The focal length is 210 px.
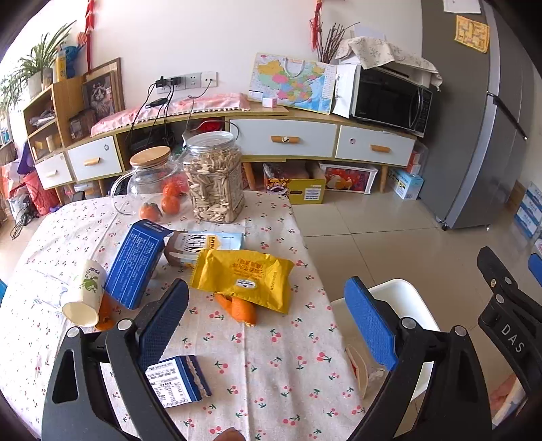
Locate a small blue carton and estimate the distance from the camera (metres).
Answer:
(178, 380), 0.160 metres

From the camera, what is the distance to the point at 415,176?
987 millimetres

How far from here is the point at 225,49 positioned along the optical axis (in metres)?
0.75

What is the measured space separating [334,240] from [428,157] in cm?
83.1

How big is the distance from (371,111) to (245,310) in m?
0.90

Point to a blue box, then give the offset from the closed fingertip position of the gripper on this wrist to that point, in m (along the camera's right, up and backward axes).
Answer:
[135, 261], offset (-0.170, -0.013, -0.100)

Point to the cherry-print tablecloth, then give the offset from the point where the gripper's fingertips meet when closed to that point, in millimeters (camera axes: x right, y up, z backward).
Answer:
[277, 356], offset (13, -116, -75)

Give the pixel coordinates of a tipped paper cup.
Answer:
(84, 295)

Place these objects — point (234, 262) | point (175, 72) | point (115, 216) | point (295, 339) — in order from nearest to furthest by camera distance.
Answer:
point (295, 339), point (234, 262), point (115, 216), point (175, 72)

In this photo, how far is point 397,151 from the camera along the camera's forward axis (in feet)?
2.90

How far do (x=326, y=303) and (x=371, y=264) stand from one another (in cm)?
53.9

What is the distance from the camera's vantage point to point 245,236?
34.8 cm

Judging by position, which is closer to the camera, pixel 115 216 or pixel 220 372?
pixel 220 372

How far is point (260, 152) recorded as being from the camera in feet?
2.84

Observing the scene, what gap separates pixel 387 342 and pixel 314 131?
889 mm

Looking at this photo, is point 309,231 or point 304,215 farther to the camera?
point 304,215

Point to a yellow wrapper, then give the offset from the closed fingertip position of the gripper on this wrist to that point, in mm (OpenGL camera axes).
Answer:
[244, 274], offset (-29, -30, -132)

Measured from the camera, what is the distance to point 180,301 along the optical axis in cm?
9.8

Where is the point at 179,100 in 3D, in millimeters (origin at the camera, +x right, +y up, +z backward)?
(-390, 554, -753)

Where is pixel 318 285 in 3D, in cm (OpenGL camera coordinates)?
(7.4, -8.8, -28.7)

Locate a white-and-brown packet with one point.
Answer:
(203, 246)

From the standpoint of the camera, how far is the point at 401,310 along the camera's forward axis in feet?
1.13

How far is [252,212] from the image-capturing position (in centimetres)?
39.9
